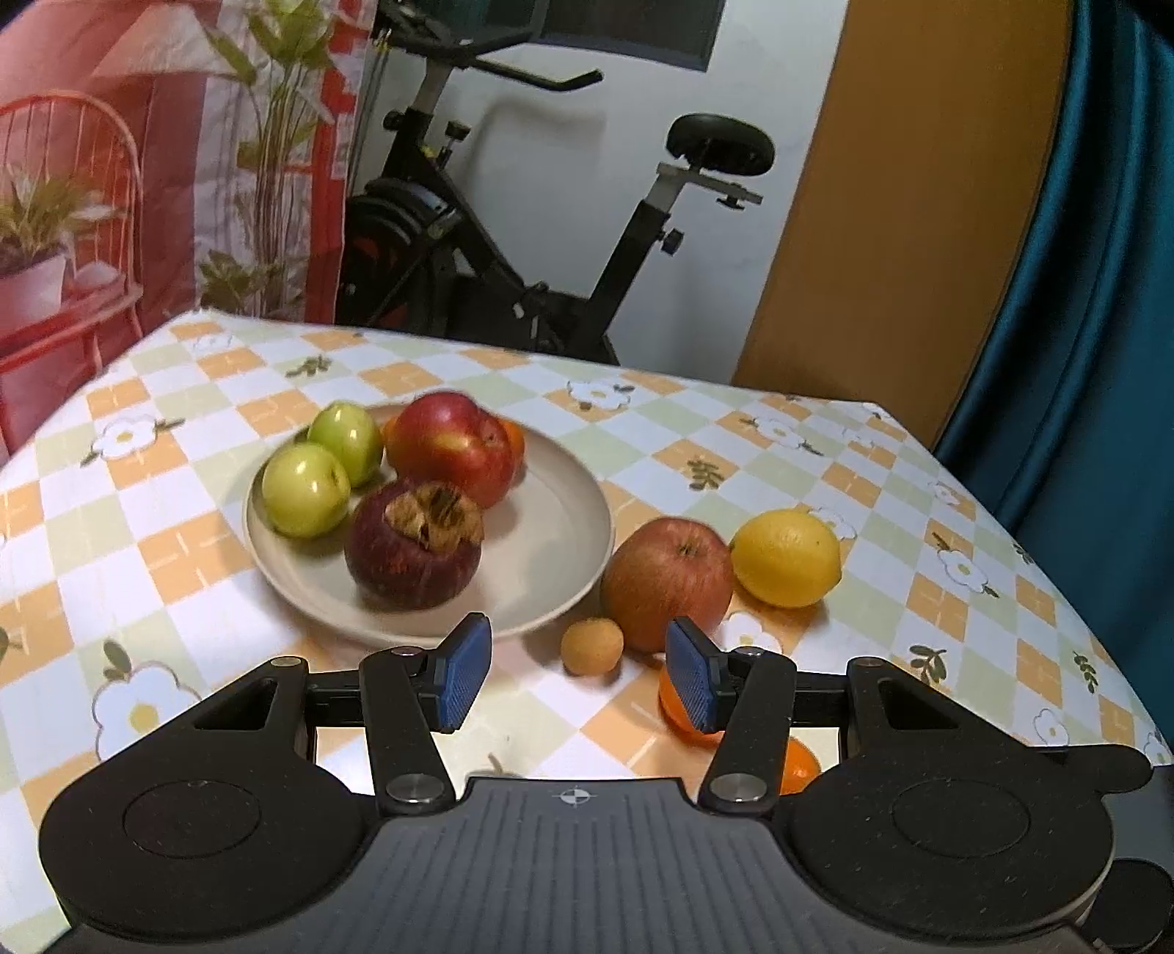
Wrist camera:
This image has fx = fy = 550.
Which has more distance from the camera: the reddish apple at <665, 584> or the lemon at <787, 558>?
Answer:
the lemon
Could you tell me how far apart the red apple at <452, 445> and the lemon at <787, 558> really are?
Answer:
17.9 cm
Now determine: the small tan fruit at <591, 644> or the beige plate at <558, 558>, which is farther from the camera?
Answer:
the beige plate
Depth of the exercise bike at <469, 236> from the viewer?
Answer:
105.7 cm
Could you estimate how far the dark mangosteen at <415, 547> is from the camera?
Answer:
20.6 cm
